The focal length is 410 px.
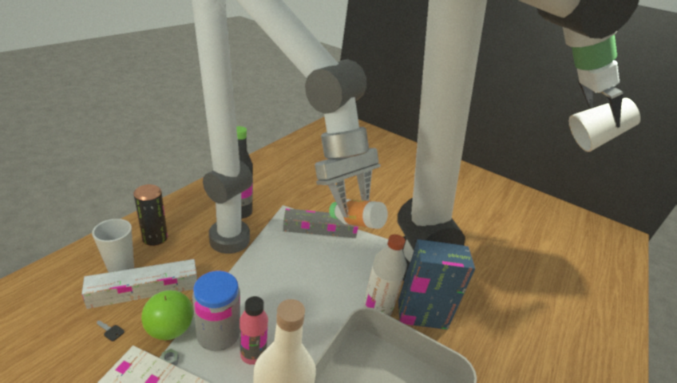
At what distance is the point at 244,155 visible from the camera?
933 mm

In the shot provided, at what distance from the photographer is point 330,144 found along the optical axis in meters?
0.639

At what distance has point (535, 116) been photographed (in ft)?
4.033

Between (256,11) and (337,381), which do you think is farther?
(337,381)

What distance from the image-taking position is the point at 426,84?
67.9 cm

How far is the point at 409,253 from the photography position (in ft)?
2.993

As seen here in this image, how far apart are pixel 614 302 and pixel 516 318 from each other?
0.269 m

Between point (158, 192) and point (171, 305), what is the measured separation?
25.9cm

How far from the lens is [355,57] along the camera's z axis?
147.6 centimetres

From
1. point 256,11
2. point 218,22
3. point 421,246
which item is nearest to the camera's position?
point 256,11

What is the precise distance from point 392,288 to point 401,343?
0.100 metres

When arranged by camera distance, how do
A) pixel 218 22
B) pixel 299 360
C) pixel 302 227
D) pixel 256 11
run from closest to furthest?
pixel 299 360 < pixel 256 11 < pixel 218 22 < pixel 302 227

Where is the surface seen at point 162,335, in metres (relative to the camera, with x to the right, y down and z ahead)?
(-0.294, 0.241, 0.687)

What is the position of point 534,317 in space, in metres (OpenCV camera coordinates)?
(0.419, 0.269, 0.879)

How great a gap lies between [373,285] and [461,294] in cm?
16.4

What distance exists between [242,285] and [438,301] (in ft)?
1.290

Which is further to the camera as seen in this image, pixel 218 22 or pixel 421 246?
pixel 421 246

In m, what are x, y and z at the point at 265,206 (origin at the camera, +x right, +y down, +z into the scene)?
(-0.190, 0.038, 1.070)

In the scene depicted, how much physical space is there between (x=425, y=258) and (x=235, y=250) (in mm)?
422

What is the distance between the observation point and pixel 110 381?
2.070 feet

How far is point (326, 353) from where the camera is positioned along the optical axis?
68.0cm

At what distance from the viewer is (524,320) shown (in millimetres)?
868

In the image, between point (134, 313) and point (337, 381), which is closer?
point (337, 381)
